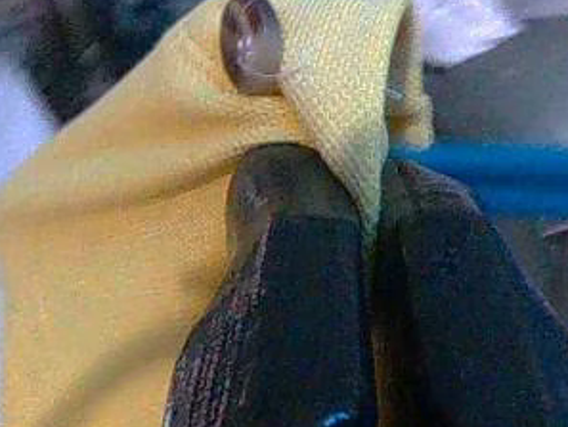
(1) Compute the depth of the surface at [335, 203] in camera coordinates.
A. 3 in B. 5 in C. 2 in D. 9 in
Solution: A.
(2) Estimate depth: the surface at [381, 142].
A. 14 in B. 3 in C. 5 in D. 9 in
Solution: B.
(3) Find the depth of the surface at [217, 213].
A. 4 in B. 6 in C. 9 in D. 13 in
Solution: A.
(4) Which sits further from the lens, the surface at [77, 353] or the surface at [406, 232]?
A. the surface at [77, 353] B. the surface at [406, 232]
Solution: A.
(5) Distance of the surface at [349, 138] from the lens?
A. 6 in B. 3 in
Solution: B.
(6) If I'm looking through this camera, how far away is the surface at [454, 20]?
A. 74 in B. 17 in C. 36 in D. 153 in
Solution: C.
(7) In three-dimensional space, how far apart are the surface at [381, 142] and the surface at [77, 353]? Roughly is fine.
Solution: 3 in
